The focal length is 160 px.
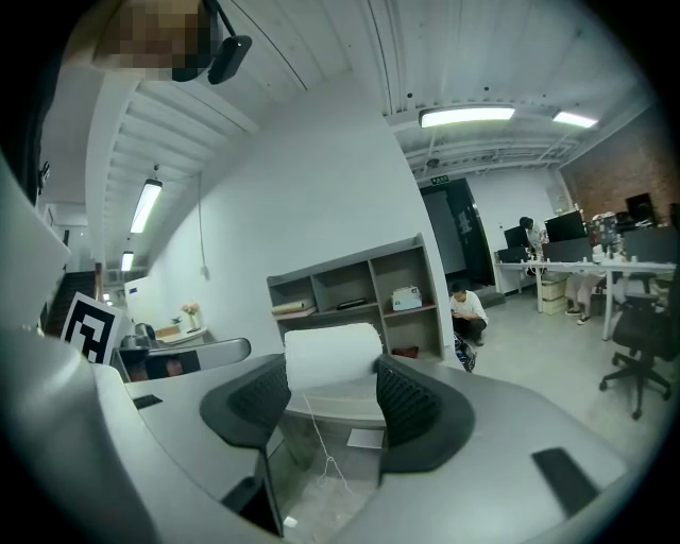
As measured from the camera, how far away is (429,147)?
63.32 inches

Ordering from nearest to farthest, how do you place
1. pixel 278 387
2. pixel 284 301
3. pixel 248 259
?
1. pixel 278 387
2. pixel 284 301
3. pixel 248 259

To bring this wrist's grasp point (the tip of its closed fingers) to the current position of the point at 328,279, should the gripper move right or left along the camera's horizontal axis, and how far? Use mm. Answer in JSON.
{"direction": "left", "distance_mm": 54}

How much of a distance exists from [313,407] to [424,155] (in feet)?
9.734

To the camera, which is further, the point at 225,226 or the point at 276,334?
the point at 225,226

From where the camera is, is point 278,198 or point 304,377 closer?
point 304,377

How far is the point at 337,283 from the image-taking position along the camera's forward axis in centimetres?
88.1

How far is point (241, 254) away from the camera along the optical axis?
110.5 centimetres

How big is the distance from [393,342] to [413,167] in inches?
113.85

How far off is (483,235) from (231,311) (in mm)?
4057

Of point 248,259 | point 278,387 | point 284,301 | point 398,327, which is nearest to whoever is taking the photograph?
point 278,387

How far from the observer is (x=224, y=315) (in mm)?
1226

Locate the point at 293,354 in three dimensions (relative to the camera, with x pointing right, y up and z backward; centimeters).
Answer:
(-3.0, -5.3, -9.7)

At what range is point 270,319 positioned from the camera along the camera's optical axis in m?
1.035

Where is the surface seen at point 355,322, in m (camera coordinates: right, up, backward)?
(0.087, -0.268, -0.856)

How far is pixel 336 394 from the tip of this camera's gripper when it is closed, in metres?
0.639

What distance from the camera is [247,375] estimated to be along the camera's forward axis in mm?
68

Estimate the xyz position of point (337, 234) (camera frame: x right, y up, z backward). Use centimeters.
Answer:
(-1.2, 21.8, -85.3)

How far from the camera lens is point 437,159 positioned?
186.9 centimetres

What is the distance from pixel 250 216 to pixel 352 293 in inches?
36.87

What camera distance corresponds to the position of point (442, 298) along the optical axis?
2.292ft

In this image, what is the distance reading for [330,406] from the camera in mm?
498

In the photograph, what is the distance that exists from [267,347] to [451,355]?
1166 millimetres

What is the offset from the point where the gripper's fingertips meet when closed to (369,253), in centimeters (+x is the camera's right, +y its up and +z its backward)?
(15.7, 15.8, -68.8)

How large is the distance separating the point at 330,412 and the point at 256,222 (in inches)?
46.72

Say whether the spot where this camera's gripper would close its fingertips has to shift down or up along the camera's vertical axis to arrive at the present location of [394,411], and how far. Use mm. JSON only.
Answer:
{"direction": "down", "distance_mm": 30}

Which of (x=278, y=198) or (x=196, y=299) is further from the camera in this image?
(x=196, y=299)
